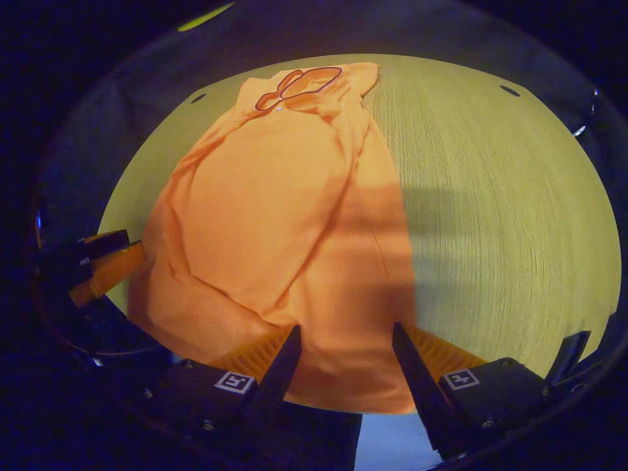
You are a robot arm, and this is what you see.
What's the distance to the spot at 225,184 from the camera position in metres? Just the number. 0.20
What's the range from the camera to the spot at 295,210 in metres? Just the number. 0.17
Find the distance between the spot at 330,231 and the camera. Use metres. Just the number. 0.15
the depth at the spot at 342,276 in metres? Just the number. 0.14
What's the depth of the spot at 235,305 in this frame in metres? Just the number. 0.15
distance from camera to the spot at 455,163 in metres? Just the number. 0.16
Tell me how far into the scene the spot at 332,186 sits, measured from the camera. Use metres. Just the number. 0.16
